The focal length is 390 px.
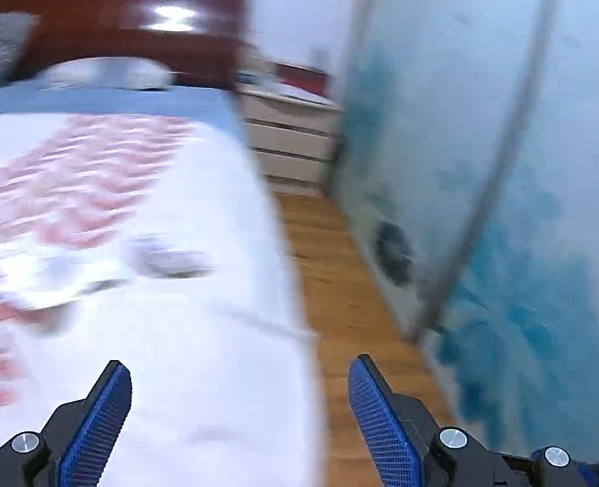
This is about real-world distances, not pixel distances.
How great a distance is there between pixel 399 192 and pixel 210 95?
0.86 meters

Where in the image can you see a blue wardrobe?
(582, 152)

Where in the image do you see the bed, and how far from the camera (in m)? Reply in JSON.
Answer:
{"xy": [176, 465], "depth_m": 0.208}

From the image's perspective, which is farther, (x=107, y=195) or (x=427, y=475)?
(x=107, y=195)

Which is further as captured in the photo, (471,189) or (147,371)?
(471,189)

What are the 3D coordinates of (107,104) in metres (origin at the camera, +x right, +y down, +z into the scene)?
(-0.624, -0.484, 1.116)

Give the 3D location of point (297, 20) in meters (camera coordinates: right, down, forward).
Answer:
(0.036, -1.205, 1.834)

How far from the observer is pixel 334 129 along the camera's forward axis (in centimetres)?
185.5

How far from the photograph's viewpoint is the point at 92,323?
1.002 ft

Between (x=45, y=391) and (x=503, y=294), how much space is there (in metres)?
0.97

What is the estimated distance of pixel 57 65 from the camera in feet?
4.54

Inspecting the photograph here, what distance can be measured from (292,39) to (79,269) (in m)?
1.92

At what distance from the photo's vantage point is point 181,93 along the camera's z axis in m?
1.43

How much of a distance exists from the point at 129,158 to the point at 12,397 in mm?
632

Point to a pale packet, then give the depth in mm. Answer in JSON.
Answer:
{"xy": [169, 262], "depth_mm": 398}

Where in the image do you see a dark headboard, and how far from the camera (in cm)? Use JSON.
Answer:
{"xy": [94, 21], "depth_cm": 147.4}

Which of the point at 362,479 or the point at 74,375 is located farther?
the point at 362,479

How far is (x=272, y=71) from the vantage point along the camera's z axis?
1810 mm

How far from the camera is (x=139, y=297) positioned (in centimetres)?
35.7

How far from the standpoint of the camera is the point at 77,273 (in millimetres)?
356

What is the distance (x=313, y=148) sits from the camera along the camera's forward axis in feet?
6.17
